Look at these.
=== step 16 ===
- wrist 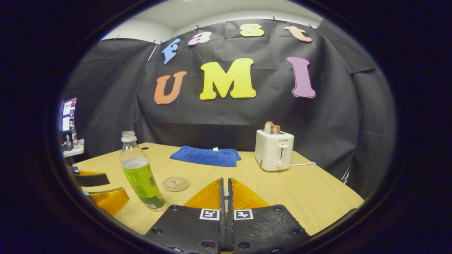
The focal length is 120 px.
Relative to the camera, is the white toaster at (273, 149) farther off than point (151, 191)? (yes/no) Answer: Yes.
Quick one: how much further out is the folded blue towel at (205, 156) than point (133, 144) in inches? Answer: 16
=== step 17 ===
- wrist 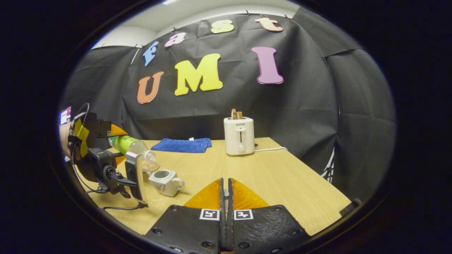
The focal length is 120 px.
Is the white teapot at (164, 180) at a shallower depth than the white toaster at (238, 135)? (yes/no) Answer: Yes.
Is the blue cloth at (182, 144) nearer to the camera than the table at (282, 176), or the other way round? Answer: table
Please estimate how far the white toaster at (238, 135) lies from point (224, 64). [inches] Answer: 22
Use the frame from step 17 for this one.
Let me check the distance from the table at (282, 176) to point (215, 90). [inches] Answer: 26
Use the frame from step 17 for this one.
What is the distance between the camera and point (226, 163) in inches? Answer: 17
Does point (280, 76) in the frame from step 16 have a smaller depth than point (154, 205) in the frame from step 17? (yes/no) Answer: No.
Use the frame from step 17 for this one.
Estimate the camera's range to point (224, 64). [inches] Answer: 25
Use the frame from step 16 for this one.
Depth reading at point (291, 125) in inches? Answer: 24
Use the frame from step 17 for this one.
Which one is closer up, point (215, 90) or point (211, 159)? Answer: point (211, 159)
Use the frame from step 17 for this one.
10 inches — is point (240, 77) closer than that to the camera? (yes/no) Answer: No.
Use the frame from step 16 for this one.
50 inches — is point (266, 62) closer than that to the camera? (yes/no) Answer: Yes.
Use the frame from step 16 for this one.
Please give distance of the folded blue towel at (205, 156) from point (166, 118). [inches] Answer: 22
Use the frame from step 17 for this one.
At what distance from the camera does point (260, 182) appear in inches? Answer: 11
